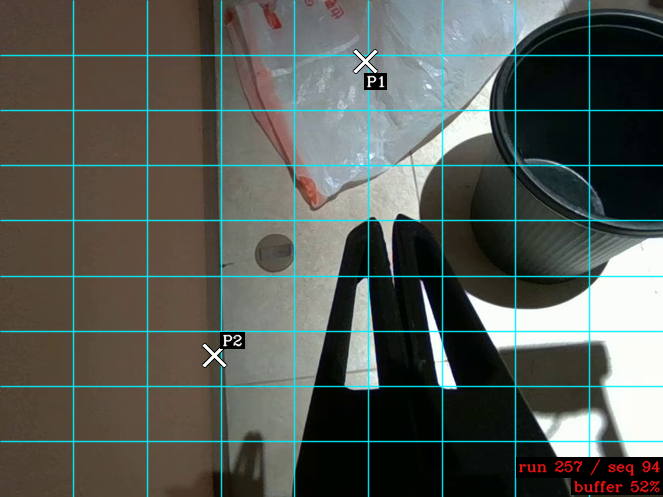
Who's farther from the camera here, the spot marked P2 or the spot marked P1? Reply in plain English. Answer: Between the spot marked P2 and the spot marked P1, the more distant from the lens is the spot marked P1.
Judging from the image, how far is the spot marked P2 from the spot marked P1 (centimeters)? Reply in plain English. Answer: The vector from the spot marked P2 to the spot marked P1 has a length of 54.9 centimetres.
